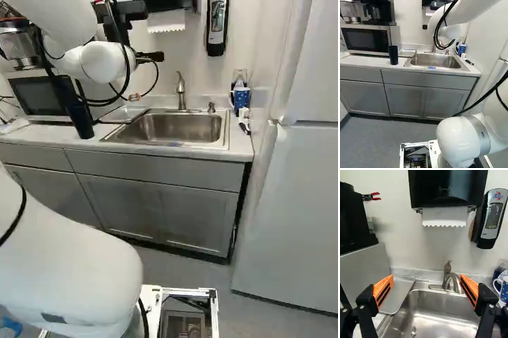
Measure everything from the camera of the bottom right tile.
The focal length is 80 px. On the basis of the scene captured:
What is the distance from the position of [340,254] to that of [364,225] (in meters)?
0.223

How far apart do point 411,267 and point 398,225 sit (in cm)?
35.2

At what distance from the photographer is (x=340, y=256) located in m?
0.371

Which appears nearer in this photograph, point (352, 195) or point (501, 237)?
point (352, 195)

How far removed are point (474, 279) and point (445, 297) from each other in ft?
0.858

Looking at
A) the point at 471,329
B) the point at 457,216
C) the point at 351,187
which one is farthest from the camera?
the point at 471,329

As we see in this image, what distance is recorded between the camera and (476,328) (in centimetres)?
51.5

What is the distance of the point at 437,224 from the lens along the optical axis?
15.85 inches

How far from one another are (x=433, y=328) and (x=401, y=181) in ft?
3.229

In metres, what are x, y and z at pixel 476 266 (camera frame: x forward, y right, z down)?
(0.612, 0.394, 0.091)

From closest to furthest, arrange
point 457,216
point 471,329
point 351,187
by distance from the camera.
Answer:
1. point 457,216
2. point 351,187
3. point 471,329

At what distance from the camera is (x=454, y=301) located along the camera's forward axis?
0.557m

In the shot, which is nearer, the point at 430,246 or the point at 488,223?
the point at 488,223

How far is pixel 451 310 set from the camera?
57.5 cm

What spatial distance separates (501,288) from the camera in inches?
19.00

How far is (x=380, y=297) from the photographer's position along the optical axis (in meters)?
0.131

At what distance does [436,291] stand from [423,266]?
0.222m

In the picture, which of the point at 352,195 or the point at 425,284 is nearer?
the point at 352,195

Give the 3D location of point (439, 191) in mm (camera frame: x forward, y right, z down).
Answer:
(334, 61, -243)

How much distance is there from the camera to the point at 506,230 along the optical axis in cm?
49.9

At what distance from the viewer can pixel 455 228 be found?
566mm

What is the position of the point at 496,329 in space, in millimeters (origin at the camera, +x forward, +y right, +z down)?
(413, 399, 411)

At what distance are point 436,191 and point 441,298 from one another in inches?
24.48
